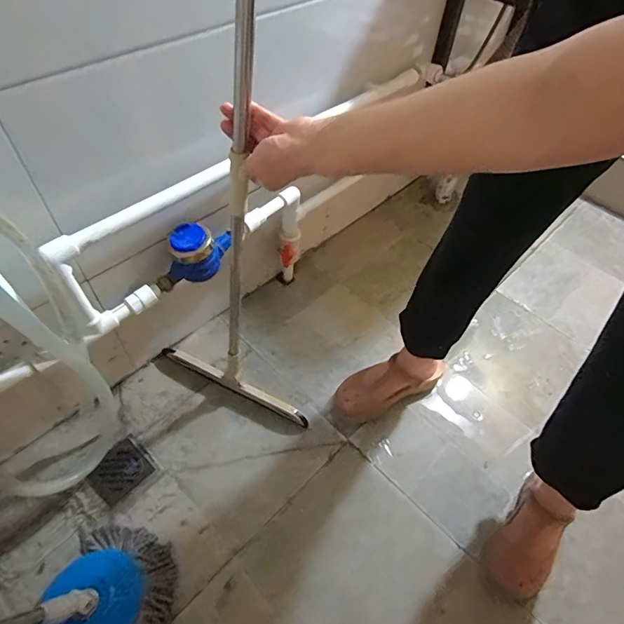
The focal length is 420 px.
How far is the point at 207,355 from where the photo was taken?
0.95 metres

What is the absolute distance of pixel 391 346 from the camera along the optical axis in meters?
0.98

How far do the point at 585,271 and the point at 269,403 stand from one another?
97.2cm

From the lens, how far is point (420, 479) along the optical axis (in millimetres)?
825

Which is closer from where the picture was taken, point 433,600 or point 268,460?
point 433,600

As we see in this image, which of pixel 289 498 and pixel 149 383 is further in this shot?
pixel 149 383

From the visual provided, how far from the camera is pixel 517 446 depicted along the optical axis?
0.86 m

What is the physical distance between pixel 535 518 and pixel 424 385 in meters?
0.31

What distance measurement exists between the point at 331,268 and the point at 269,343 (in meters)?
0.28

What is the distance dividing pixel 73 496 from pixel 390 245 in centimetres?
94.2

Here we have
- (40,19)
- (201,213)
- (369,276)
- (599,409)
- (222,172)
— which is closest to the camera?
(40,19)

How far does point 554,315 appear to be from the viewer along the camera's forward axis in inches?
41.77

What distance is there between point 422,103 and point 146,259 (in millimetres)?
566

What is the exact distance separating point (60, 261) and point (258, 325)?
0.50m

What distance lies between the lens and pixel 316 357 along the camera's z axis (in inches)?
38.48

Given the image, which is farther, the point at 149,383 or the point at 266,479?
the point at 149,383

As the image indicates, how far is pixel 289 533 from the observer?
0.76 meters

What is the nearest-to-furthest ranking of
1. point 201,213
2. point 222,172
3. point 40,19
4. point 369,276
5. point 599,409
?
point 40,19
point 599,409
point 222,172
point 201,213
point 369,276

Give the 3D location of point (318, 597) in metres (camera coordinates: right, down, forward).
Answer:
(0.011, 0.477, 0.707)

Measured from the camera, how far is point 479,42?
118.2cm

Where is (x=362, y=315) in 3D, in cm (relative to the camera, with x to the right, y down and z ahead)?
(12.6, 1.0, 105.2)

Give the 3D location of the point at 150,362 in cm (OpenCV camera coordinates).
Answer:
(-35.5, 11.2, 92.8)

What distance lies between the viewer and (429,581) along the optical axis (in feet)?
2.37
